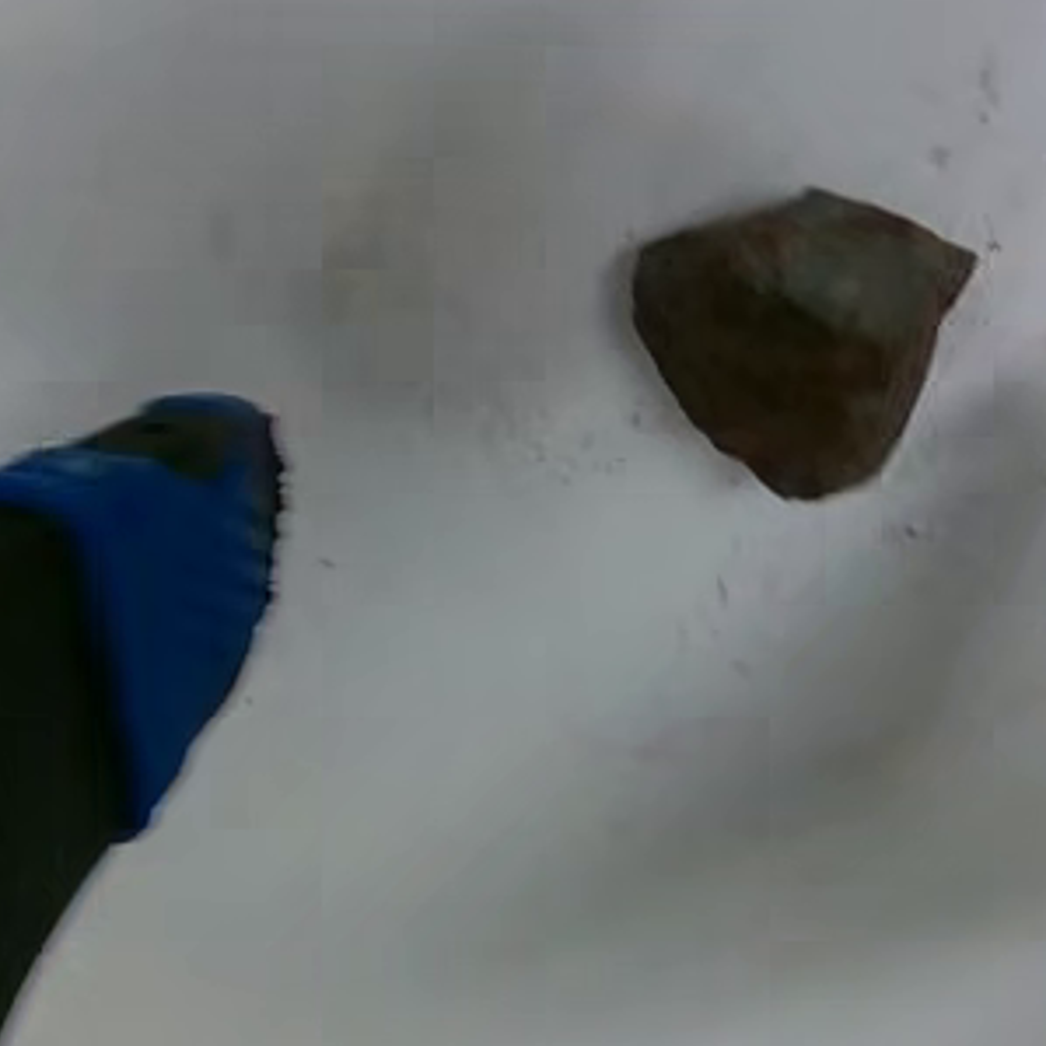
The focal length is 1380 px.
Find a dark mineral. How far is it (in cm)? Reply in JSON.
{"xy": [799, 341], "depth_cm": 10.1}
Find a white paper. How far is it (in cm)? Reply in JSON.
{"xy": [481, 1002], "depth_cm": 16.8}
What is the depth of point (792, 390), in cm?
10.5
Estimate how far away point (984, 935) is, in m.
0.163
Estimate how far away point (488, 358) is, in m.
0.121
